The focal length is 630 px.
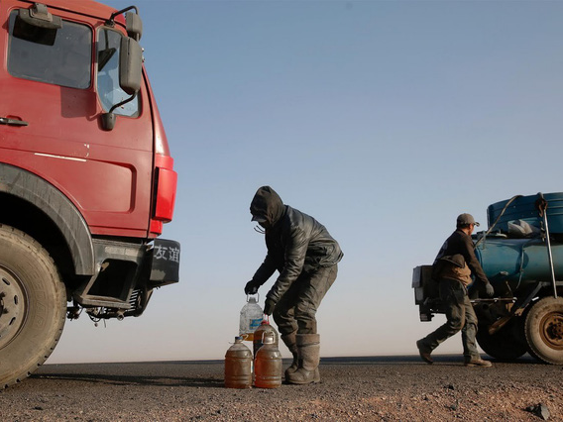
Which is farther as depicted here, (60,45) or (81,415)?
(60,45)

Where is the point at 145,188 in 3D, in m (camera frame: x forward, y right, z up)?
(5.72, -1.23, 0.20)

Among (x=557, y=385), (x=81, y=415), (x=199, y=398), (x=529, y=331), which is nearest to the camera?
(x=81, y=415)

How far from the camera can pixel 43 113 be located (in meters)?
5.38

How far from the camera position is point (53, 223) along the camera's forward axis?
17.8 ft

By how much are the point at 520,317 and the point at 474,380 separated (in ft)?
12.9

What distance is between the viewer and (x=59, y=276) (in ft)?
17.8

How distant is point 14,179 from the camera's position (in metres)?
5.14

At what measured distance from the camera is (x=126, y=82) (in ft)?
17.5

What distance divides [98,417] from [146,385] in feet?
7.29

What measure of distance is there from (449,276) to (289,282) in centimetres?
327

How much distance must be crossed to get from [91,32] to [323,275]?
319 cm

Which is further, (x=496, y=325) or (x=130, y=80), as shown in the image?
(x=496, y=325)

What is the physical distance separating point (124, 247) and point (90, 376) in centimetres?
255

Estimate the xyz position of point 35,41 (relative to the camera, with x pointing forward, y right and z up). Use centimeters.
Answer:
(554, -214, 148)

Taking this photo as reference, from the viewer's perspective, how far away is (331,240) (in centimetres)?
652

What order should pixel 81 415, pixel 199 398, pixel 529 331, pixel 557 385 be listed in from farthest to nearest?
pixel 529 331
pixel 557 385
pixel 199 398
pixel 81 415

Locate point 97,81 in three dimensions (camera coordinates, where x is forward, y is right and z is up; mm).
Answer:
(5676, -1638, 1153)

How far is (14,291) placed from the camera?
16.9 feet

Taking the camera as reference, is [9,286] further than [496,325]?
No

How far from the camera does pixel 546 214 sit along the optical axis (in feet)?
33.8

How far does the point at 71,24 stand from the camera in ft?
18.7

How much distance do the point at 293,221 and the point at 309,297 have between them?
780 mm
